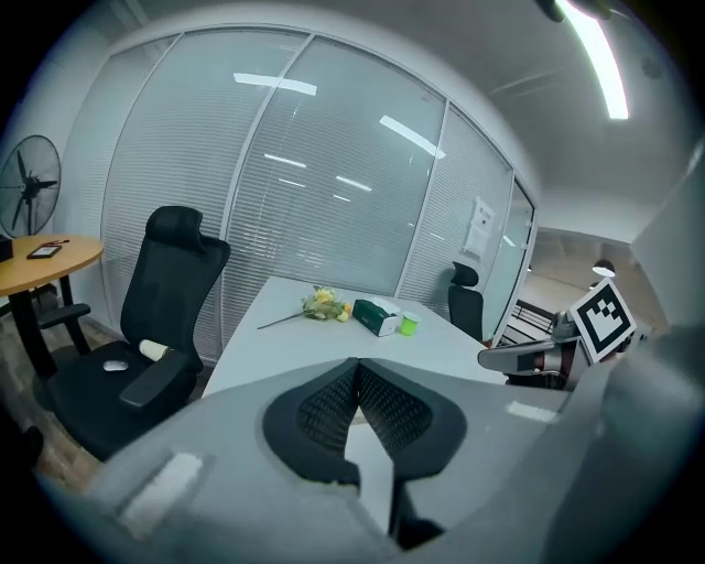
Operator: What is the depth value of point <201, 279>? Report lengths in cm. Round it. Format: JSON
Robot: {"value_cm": 54}
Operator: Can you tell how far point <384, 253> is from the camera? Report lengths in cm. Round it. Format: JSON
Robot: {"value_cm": 102}
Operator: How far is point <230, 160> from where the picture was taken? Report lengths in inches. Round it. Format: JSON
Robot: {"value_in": 25}
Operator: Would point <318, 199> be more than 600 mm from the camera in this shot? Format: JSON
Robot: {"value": true}
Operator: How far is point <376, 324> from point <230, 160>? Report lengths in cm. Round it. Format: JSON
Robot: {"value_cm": 104}
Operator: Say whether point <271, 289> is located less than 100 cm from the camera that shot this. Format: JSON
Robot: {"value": true}
